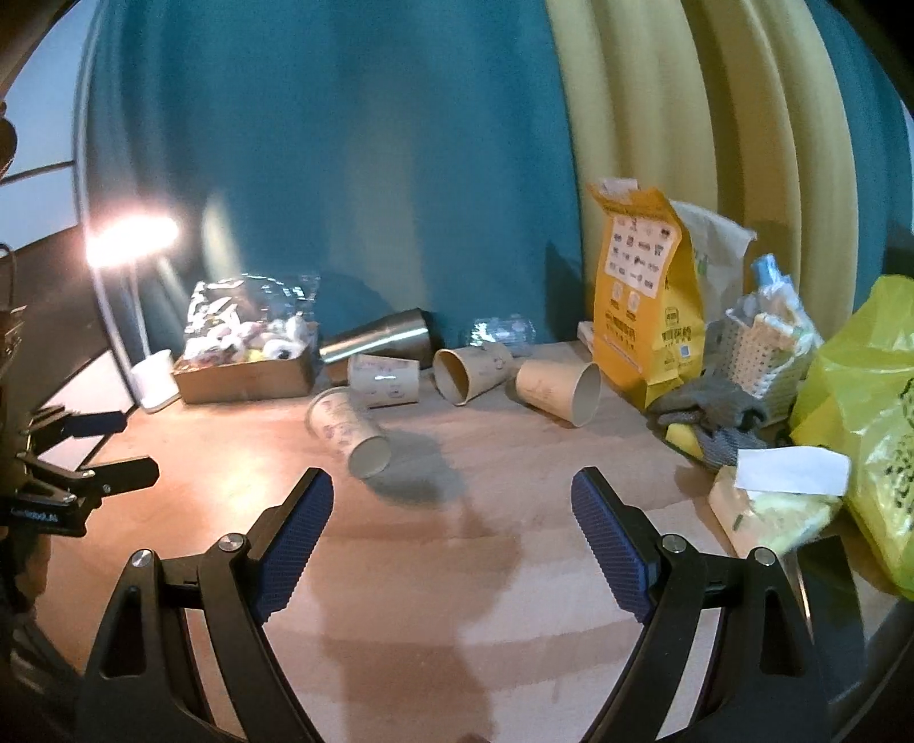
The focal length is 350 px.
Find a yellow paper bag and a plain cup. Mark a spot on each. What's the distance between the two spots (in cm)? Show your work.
Yellow paper bag: at (649, 323), depth ≈ 33.6 cm
Plain cup: at (464, 372), depth ≈ 43.5 cm
Offset across the image ≈ 20.4 cm
Depth offset = 43.5 - 33.6 = 9.9 cm
Total distance = √(offset across the image² + depth offset²) = √(20.4² + 9.9²) = 22.7 cm
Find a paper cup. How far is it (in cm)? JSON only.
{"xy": [335, 416], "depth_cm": 33.1}
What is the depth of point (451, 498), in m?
0.304
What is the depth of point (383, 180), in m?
0.443
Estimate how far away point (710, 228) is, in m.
0.332
